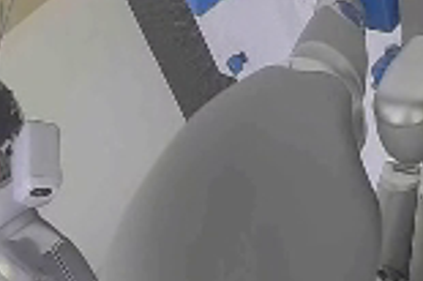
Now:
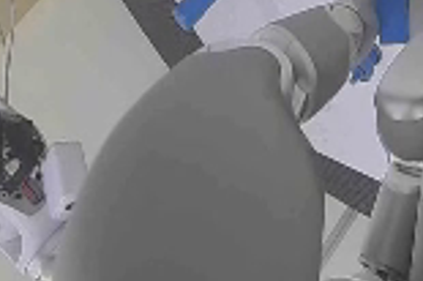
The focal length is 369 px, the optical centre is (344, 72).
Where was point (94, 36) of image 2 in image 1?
[98, 47]
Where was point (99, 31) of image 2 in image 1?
[104, 43]
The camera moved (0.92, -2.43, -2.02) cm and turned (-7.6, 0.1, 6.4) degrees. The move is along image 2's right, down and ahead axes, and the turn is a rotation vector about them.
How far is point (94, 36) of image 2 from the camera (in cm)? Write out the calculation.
Same point in image 1: (98, 47)
Lens distortion: too large to triangulate
Depth ≈ 128.2 cm
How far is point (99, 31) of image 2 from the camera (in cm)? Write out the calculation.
Same point in image 1: (104, 43)
Lens distortion: too large to triangulate
Depth ≈ 129.8 cm
